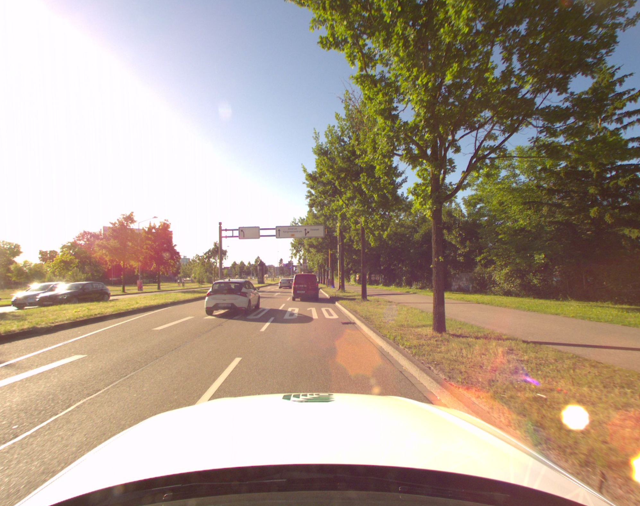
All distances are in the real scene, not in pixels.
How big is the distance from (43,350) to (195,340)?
117 inches

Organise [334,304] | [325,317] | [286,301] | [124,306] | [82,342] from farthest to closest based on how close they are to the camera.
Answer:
[286,301] → [334,304] → [124,306] → [325,317] → [82,342]

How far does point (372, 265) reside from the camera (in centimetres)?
4227

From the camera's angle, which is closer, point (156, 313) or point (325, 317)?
point (325, 317)

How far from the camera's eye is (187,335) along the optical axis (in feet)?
25.2

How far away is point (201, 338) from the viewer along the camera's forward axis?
738 cm

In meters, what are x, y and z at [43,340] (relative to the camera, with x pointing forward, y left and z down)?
(6.98, 6.64, 2.06)

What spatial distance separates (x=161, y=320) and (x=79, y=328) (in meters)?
2.29

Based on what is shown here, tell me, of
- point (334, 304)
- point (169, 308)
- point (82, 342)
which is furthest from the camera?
point (334, 304)

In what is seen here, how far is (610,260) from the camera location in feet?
60.7

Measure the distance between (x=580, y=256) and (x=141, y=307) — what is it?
22.3m

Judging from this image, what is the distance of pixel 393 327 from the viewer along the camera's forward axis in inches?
317

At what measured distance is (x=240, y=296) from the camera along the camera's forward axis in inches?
451

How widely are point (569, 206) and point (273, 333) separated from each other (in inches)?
691

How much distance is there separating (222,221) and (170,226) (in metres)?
20.1

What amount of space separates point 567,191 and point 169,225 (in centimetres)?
4776

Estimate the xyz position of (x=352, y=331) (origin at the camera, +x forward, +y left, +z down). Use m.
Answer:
(8.38, -0.86, 2.12)

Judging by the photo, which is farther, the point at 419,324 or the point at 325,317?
the point at 325,317

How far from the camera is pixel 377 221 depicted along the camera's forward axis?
15792 mm

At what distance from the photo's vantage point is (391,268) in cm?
4129

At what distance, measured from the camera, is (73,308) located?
1297 centimetres

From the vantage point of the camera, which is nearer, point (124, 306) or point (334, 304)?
point (124, 306)

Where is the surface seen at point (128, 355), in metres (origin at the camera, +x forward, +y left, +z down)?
(5.69, 3.71, 1.95)
